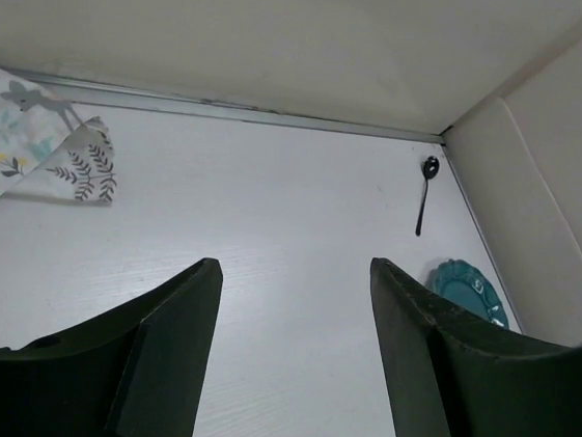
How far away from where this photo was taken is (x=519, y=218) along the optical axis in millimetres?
845

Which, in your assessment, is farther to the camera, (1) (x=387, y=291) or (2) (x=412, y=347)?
(1) (x=387, y=291)

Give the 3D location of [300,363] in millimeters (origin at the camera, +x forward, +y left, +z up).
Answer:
(503, -12, -181)

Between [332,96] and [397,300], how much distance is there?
64.3 centimetres

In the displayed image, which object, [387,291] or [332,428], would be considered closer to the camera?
[387,291]

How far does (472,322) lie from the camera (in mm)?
84

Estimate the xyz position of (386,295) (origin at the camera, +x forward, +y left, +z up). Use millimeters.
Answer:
(117, -28, -22)

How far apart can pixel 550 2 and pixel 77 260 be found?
77.7 cm

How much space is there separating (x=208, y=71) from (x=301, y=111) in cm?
20.2

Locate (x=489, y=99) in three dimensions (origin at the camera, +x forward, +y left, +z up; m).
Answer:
(0.884, -0.443, 0.267)

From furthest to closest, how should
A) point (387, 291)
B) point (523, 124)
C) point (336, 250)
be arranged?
1. point (523, 124)
2. point (336, 250)
3. point (387, 291)

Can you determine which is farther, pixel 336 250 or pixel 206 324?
pixel 336 250

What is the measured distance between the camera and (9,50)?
45.1 cm

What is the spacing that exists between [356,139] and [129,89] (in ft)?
1.324

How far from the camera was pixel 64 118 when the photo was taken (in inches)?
18.00

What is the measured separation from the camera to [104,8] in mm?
434

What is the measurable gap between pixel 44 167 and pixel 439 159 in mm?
753

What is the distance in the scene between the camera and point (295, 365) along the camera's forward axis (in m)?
0.498

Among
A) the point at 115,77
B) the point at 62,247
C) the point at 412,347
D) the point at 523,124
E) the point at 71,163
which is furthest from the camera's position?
the point at 523,124

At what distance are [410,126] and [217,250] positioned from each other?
0.576 m

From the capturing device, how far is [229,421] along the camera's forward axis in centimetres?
43.3

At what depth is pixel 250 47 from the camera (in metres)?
0.542

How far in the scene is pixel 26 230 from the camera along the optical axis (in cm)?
41.2
